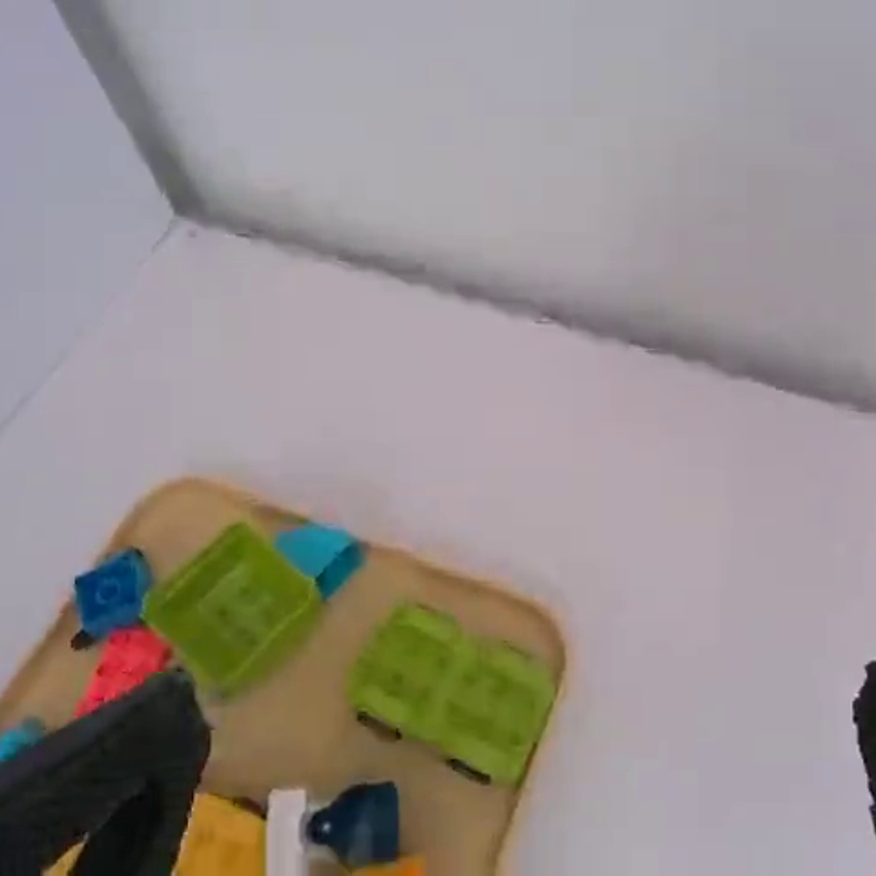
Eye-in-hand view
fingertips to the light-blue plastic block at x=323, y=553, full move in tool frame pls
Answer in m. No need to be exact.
The fingertips will meet the light-blue plastic block at x=323, y=553 after a gripper-frame move of 0.11 m to the left, 0.14 m down and 0.24 m forward.

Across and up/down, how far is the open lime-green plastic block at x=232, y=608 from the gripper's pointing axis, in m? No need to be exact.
The gripper should go 0.15 m to the left and 0.16 m down.

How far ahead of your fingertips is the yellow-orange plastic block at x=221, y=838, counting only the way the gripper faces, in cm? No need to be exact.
Roughly 13 cm ahead of the tips.

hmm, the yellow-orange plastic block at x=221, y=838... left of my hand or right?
The yellow-orange plastic block at x=221, y=838? left.

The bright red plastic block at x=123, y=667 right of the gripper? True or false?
False

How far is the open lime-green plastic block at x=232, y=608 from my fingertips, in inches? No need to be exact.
approx 12 in

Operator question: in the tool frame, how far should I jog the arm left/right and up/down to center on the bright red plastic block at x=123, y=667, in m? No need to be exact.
To center the bright red plastic block at x=123, y=667 on the tool axis, the gripper moves 0.21 m to the left and 0.19 m down.

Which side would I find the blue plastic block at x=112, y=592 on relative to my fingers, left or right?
That's left.

